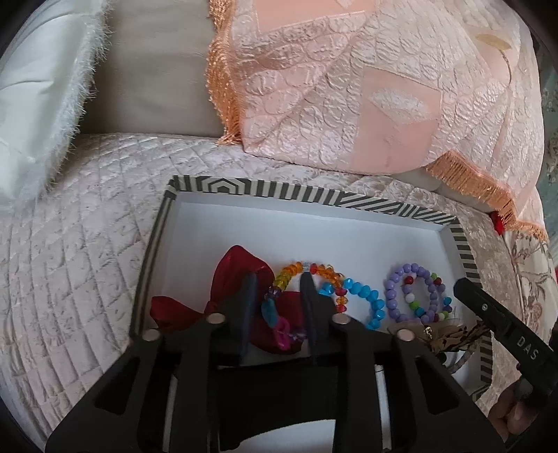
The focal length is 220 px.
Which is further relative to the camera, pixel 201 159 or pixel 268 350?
pixel 201 159

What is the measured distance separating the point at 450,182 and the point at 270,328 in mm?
329

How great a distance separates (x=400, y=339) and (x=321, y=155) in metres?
0.23

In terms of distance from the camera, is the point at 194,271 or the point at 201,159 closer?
the point at 194,271

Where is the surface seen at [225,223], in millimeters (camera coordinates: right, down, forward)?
(-44, -4, 183)

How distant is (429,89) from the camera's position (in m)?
0.16

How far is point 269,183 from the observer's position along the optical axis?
174mm

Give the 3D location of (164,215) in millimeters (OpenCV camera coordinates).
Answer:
(-85, -10, 149)

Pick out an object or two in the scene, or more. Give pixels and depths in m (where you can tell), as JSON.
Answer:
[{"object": "blue bead bracelet", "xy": [366, 296]}, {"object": "purple bead bracelet", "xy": [396, 279]}, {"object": "striped-rim white tray", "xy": [310, 197], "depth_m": 0.187}, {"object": "rainbow bead bracelet", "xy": [296, 270]}, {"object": "red bow", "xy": [234, 275], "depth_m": 0.124}, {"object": "peach fringed blanket", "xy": [366, 87], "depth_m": 0.187}]

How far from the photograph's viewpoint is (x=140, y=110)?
0.24 metres

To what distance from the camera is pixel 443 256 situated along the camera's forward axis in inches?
8.43

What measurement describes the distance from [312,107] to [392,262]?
0.629 feet

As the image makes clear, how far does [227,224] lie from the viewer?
0.18 m

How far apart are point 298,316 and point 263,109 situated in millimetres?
213

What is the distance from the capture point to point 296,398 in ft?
0.32

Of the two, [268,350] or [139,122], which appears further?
[139,122]

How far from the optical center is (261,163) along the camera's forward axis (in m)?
0.25

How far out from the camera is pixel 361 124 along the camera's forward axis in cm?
21.8
